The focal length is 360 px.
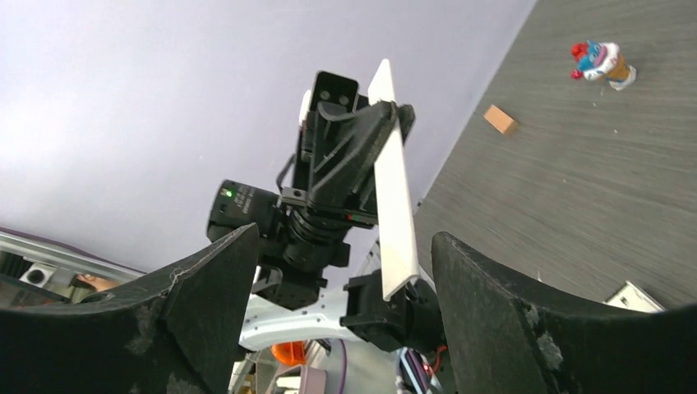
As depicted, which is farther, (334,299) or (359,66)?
(359,66)

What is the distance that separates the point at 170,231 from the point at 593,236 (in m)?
0.687

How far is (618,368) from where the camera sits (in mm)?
51

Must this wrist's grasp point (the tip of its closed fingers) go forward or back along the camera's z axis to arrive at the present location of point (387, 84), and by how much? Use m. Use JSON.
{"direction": "forward", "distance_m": 0.063}

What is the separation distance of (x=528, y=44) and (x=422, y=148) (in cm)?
26.0

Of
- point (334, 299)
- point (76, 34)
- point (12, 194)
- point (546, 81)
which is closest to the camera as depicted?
point (334, 299)

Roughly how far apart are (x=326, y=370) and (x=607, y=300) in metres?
0.591

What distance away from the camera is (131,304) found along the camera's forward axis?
0.070 metres

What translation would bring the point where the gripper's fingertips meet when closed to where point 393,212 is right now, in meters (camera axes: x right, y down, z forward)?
(0.023, -0.010, 0.016)

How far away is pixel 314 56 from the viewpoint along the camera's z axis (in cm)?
63.7

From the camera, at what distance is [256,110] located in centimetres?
64.9

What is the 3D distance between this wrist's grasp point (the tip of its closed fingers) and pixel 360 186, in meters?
0.085

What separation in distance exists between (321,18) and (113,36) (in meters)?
0.341

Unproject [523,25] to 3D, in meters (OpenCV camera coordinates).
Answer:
(0.310, -0.309, 0.630)

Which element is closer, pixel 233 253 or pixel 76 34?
pixel 233 253

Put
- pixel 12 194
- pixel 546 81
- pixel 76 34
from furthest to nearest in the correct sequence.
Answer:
pixel 12 194
pixel 76 34
pixel 546 81

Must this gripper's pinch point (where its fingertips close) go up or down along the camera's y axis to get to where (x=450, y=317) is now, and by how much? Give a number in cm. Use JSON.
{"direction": "down", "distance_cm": 2.4}

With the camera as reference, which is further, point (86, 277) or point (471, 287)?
point (86, 277)

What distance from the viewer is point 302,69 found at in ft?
2.103

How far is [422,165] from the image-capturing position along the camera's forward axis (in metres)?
0.750

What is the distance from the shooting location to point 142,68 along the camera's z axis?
23.33 inches

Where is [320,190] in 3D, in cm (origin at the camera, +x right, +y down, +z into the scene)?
(-1.9, -0.5, 22.4)

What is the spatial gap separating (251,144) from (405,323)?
0.427 meters

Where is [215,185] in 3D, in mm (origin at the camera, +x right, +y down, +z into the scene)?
(-258, -24, 678)

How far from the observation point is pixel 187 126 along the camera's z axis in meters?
0.635

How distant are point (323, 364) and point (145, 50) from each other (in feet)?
2.314

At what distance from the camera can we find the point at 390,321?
16.60 inches
